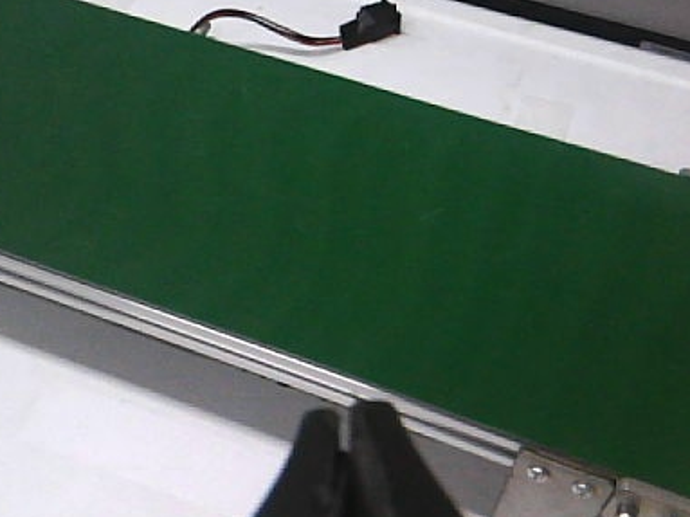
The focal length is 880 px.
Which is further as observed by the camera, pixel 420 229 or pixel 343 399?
pixel 420 229

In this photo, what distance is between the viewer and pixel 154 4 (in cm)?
55.5

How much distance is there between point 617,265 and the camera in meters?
0.359

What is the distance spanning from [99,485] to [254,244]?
118mm

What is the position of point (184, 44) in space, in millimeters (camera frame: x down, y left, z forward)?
(-104, 77, 426)

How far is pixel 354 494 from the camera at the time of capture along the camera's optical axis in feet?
0.300

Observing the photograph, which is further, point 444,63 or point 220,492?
point 444,63

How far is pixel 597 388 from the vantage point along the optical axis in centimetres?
32.4

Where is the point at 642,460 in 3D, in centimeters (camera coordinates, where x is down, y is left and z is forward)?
(6.9, -10.2, 30.8)

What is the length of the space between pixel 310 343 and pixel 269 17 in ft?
0.949

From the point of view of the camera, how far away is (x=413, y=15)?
55.8 centimetres

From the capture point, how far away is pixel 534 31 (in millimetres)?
553

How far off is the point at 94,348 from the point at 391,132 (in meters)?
0.167

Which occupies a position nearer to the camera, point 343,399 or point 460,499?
point 343,399

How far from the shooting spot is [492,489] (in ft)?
1.214

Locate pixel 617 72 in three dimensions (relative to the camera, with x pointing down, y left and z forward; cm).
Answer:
(-11.2, -16.3, 53.3)

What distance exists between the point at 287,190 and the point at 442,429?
12.1cm

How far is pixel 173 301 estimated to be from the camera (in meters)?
0.338

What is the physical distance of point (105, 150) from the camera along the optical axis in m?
0.384

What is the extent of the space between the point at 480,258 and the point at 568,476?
3.61 inches

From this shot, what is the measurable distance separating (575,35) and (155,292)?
1.112ft

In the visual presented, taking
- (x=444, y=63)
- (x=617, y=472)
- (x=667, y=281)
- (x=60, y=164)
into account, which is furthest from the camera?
(x=444, y=63)

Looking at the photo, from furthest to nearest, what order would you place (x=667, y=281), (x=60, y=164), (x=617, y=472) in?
(x=60, y=164), (x=667, y=281), (x=617, y=472)
